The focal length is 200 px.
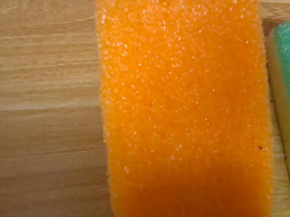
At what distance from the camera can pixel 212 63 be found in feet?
0.247

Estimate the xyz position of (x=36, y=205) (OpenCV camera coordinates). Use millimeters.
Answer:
(-50, 43, 114)

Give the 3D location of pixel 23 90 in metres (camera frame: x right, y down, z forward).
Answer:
(-0.064, -0.009, 0.136)

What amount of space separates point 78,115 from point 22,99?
31mm

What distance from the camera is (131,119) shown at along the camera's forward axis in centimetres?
7.9

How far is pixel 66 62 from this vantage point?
139 millimetres

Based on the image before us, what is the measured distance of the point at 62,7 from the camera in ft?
0.505

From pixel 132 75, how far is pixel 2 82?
0.092 metres

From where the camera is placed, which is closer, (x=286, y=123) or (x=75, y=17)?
(x=286, y=123)

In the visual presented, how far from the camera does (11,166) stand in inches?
4.79

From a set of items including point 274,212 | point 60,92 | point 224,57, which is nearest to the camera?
point 224,57

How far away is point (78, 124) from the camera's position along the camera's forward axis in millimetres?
125

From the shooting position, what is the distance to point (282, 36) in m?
0.109

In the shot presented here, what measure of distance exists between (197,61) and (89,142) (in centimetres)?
7.4

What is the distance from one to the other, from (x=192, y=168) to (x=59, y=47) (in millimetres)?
111

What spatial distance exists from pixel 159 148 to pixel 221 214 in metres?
0.032

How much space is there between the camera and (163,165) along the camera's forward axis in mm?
75

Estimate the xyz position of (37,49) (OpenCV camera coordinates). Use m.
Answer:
(-0.061, -0.033, 0.144)

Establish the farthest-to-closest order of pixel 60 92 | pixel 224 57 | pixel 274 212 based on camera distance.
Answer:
1. pixel 60 92
2. pixel 274 212
3. pixel 224 57

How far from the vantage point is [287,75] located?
102 millimetres

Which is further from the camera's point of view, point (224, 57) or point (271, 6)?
point (271, 6)

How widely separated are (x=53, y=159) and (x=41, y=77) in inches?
1.82
